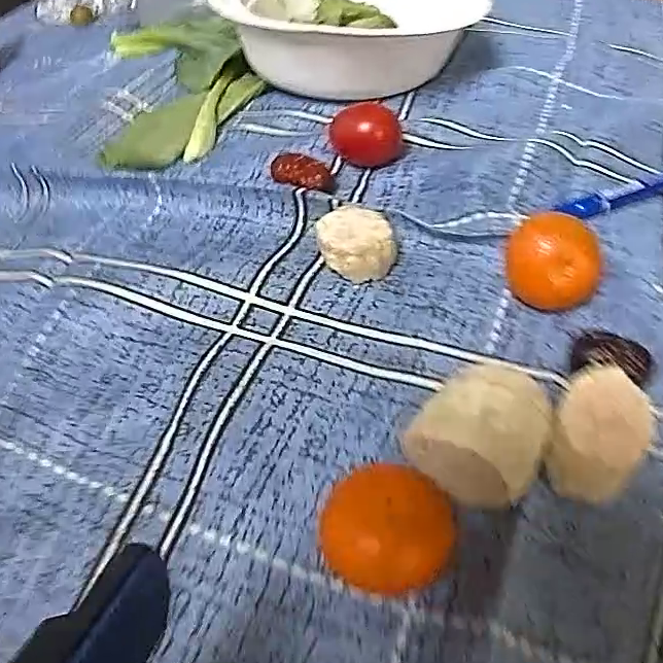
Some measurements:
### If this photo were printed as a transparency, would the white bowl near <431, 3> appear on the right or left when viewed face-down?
left

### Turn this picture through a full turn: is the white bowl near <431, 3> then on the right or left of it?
right

